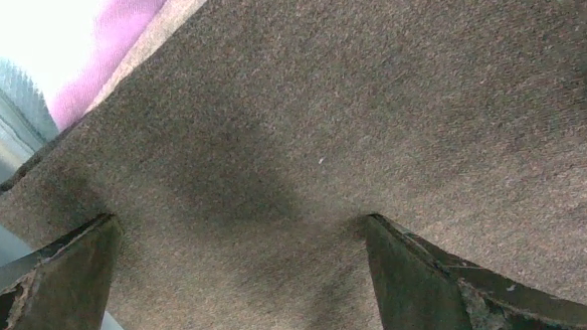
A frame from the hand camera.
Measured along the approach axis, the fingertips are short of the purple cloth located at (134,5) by 55mm.
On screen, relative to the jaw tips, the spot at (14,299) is lower.
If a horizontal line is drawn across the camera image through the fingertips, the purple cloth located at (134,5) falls above it.
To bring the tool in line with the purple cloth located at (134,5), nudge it left.
